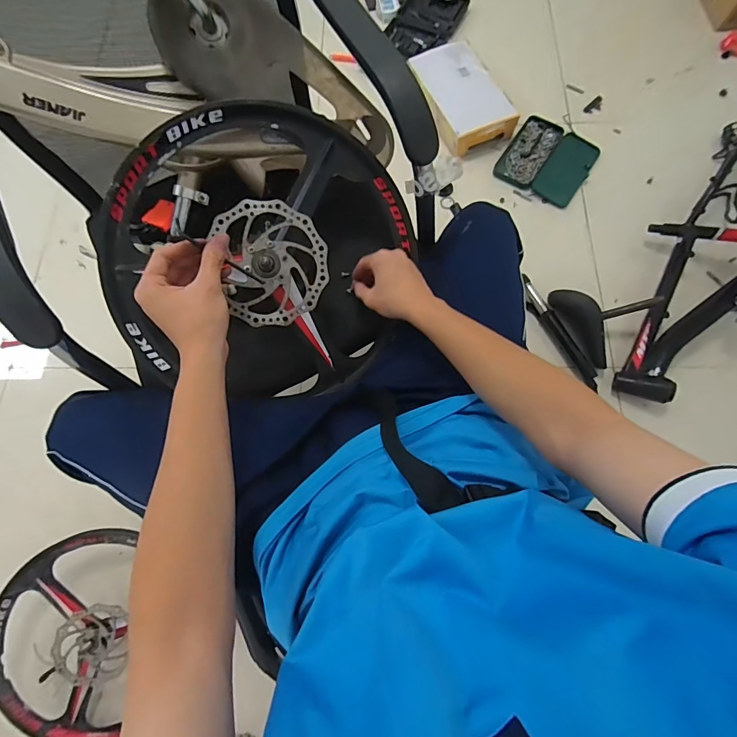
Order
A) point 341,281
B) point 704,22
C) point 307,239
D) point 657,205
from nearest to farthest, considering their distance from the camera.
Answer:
point 307,239 < point 341,281 < point 657,205 < point 704,22

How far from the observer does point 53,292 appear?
1183 millimetres

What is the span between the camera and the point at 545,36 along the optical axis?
1.309 metres

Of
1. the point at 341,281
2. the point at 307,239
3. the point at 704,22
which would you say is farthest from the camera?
the point at 704,22

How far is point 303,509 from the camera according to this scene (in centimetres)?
42.5

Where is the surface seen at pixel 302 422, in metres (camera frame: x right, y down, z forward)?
(-0.082, 0.066, 0.500)

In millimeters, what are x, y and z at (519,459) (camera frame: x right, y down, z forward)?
(152, 92, 409)

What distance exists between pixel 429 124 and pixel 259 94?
23.9 cm

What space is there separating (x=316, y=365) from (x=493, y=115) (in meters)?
1.065

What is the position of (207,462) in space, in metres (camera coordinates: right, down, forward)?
(-0.139, 0.082, 0.350)

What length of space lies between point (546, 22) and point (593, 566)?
1.710m

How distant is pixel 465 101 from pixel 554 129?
10.96 inches

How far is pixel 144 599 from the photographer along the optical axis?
0.946ft

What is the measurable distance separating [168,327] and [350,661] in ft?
1.054

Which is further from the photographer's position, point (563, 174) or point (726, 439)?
point (563, 174)

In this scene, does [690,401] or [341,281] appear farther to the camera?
[690,401]

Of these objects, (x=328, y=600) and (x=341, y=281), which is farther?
(x=341, y=281)

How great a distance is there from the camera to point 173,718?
24.3cm

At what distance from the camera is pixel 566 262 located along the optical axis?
115.4cm

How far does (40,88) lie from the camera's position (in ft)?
1.639

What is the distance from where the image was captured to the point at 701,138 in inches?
46.86

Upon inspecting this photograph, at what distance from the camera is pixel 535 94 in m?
1.262

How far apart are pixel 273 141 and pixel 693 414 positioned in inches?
41.35
